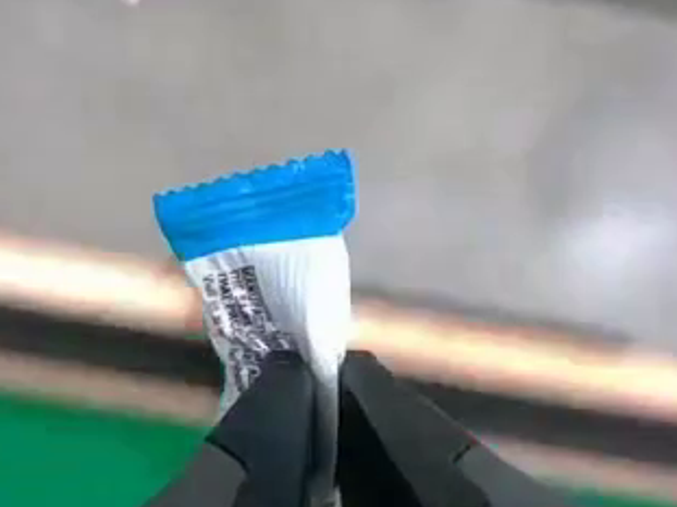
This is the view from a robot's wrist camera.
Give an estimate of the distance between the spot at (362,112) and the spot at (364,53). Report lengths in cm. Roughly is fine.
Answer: Approximately 14 cm.
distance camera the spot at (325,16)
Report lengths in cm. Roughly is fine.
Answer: Approximately 144 cm.
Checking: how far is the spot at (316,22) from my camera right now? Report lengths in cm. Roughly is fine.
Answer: Approximately 143 cm.
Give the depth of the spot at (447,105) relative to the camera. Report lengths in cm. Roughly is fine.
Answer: Approximately 140 cm.
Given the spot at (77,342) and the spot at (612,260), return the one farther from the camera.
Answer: The spot at (612,260).
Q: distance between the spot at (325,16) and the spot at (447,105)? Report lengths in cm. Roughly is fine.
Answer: Approximately 31 cm.
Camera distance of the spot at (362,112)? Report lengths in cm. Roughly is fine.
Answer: Approximately 136 cm.
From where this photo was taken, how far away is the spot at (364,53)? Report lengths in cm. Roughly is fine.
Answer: Approximately 142 cm.
